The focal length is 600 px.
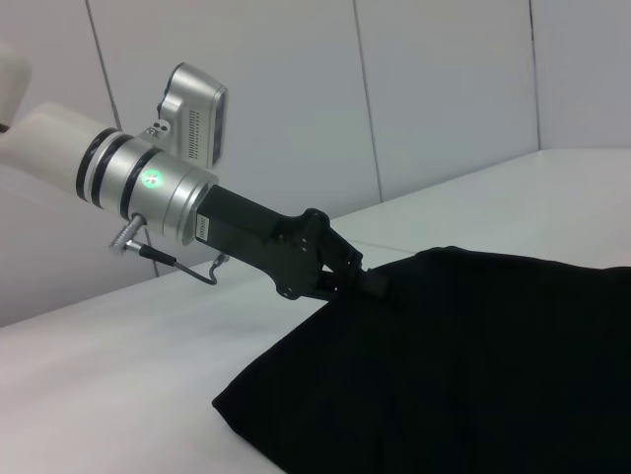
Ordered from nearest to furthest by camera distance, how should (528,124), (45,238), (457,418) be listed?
(457,418) → (45,238) → (528,124)

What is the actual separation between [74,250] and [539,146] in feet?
2.927

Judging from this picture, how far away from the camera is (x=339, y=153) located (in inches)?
38.68

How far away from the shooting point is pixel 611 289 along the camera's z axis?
492 millimetres

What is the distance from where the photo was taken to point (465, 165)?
3.692 feet

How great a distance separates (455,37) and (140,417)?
2.835 ft

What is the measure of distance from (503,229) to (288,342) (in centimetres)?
36.1

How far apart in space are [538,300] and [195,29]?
0.596m

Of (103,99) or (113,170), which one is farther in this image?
(103,99)

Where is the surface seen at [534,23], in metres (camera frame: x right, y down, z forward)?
(0.399, -0.402, 1.128)

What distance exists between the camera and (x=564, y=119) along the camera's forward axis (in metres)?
1.151

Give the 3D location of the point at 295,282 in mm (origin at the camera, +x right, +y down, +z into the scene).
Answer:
(-21, 36, 486)

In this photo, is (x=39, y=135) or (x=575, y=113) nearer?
(x=39, y=135)

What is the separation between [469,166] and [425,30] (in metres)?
0.265

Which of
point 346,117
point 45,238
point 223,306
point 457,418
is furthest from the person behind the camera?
point 346,117

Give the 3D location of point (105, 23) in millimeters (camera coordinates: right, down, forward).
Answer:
(-279, -277, 776)

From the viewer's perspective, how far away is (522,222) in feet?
2.466

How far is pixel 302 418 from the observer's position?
38.5 centimetres

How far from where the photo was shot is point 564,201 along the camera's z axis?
2.672ft

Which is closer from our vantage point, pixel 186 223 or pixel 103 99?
pixel 186 223

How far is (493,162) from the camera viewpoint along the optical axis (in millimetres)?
1158

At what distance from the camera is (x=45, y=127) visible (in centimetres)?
45.3

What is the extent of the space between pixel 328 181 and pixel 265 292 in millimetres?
362
